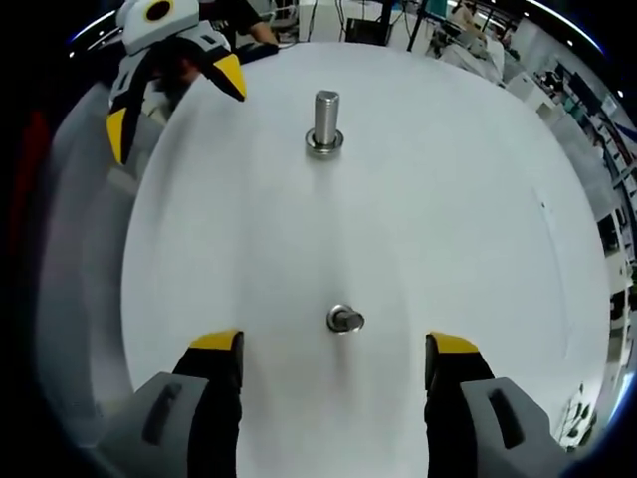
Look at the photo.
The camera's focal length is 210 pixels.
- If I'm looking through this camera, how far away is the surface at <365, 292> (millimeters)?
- 154 mm
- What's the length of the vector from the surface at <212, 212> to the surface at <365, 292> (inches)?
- 5.9 in
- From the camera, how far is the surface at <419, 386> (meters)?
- 0.129 m
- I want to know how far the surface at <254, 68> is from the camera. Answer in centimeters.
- 27.2 cm
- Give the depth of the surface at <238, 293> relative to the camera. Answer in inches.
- 5.9 in
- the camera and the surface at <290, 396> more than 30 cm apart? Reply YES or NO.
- NO
